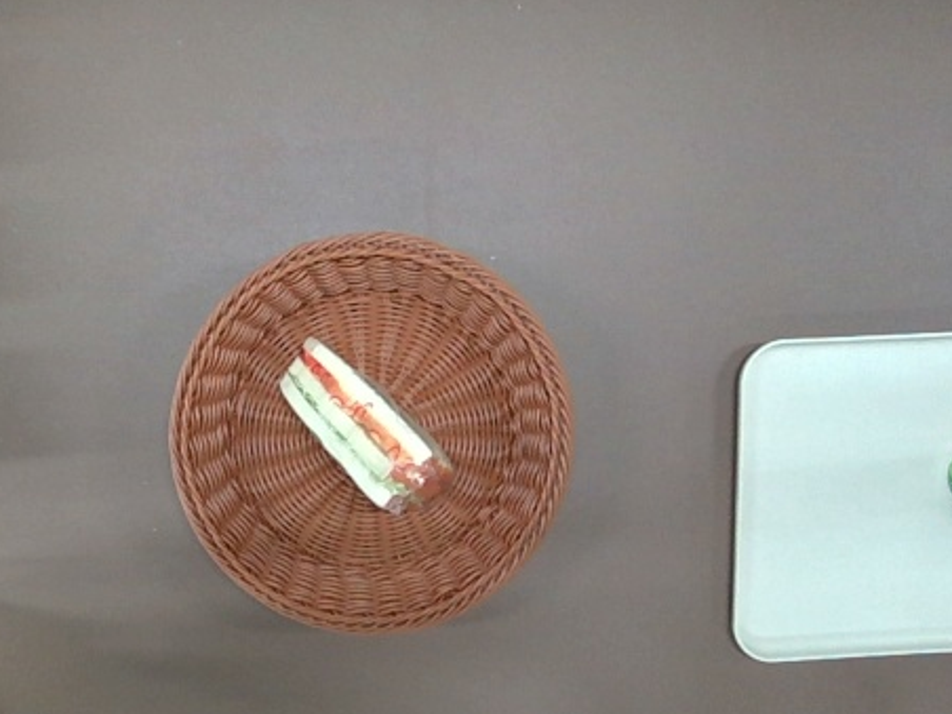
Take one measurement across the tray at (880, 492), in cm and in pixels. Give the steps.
True span: about 26.0 cm
Endpoints: (880, 335), (880, 656)
Span in the image = 656 - 335 = 321 px
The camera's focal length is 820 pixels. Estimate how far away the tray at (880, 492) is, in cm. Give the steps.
Distance = focal length * true span / span in the image = 820 * 26.0 / 321 = 66.4 cm
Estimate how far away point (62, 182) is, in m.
0.597
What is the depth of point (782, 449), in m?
0.639
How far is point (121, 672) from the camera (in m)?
0.657
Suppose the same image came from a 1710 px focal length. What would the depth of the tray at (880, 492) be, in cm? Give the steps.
Distance = focal length * true span / span in the image = 1710 * 26.0 / 321 = 138.5 cm
